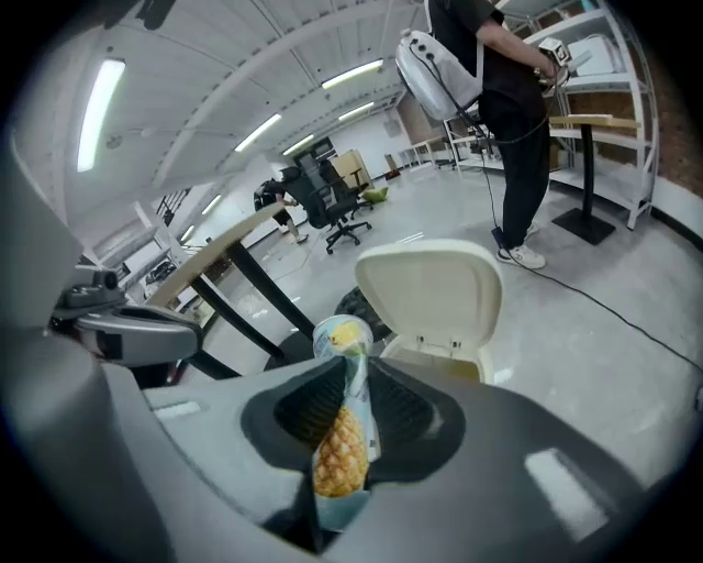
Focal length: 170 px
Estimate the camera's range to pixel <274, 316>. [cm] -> 146.9 cm
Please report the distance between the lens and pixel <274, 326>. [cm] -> 134.6 cm
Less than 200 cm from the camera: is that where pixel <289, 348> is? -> Yes
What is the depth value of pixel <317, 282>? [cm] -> 158.2 cm
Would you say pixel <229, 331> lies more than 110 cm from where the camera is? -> Yes
